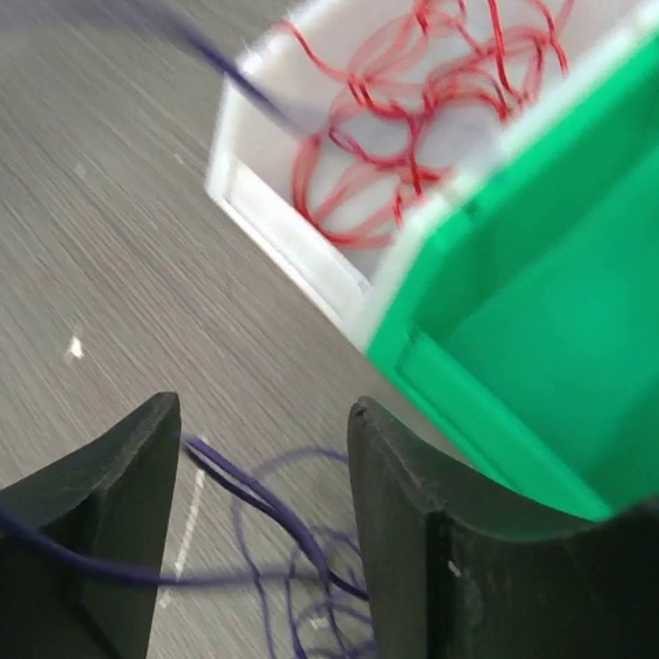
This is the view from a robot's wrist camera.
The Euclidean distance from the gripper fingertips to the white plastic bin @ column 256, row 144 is 0.17 m.
